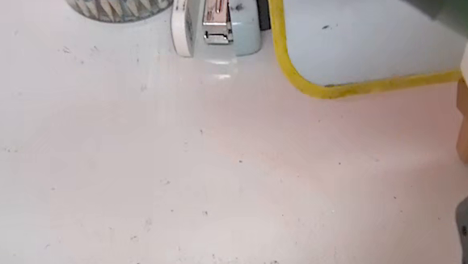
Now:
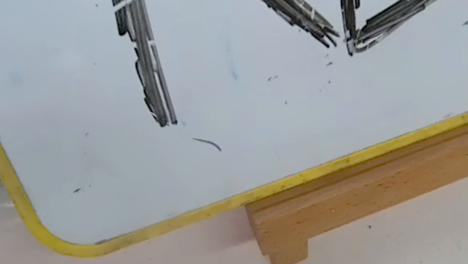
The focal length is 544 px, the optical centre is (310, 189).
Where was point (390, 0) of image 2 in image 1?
out of view
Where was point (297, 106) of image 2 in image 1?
out of view
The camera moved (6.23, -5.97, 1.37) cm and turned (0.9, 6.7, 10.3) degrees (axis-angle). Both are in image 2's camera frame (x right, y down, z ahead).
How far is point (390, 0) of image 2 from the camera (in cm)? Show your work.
In image 1: out of view, so can't triangulate
Depth by eye: about 23.1 cm
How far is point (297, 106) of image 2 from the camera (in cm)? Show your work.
In image 1: out of view, so can't triangulate
Depth by eye: about 23.8 cm
